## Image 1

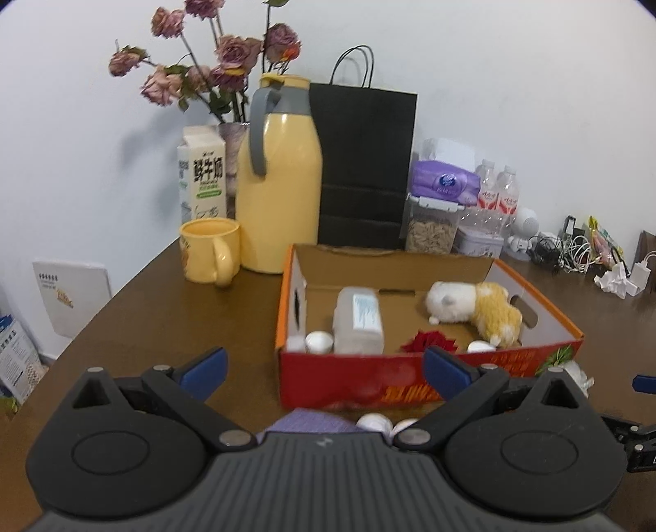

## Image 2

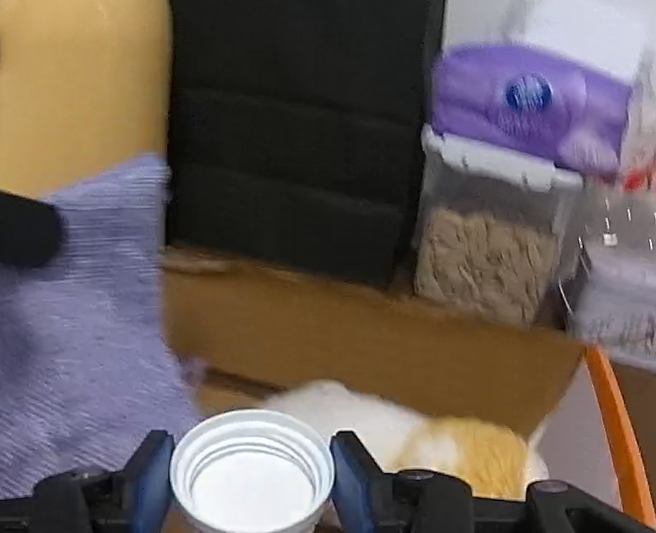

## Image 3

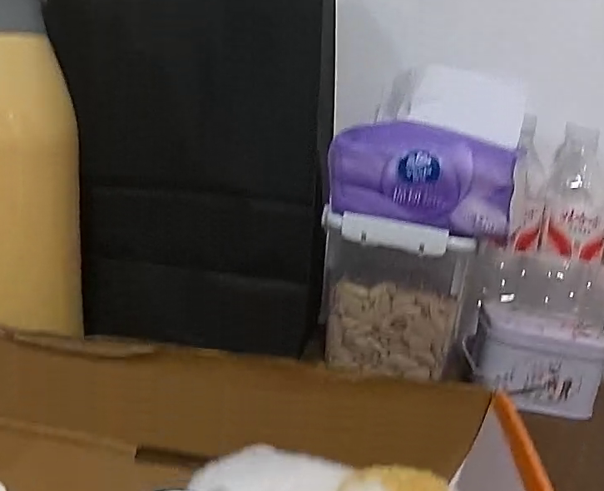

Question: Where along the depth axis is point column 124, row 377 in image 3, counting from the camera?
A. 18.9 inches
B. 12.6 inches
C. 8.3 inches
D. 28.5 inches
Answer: B

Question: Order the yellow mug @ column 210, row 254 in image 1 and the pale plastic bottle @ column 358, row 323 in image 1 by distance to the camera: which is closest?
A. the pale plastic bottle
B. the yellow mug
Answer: A

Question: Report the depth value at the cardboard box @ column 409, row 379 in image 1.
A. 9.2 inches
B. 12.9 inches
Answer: A

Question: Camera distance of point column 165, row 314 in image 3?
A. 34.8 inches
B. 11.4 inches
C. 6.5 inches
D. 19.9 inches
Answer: D

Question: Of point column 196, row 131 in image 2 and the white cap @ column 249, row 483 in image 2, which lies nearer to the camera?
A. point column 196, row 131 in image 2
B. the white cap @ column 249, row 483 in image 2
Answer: B

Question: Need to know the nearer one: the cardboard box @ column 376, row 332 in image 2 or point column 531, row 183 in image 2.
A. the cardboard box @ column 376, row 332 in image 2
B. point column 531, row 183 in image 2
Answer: A

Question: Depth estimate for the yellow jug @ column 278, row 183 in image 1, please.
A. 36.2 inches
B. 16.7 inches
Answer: B

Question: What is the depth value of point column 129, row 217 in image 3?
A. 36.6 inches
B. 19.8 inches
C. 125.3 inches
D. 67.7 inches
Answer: B

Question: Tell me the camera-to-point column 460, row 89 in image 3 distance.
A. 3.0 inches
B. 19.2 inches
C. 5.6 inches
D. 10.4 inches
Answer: B

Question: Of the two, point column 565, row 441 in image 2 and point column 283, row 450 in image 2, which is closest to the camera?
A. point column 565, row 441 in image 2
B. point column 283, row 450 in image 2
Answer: B

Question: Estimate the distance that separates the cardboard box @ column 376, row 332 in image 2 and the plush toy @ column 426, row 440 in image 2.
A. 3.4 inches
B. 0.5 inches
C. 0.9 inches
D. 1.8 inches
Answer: A

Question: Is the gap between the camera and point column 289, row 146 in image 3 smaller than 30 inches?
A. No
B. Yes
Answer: B

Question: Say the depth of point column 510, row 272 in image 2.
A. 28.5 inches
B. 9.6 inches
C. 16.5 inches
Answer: C

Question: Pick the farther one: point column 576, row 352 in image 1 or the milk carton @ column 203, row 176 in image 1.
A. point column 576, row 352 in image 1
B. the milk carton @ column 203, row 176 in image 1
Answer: B

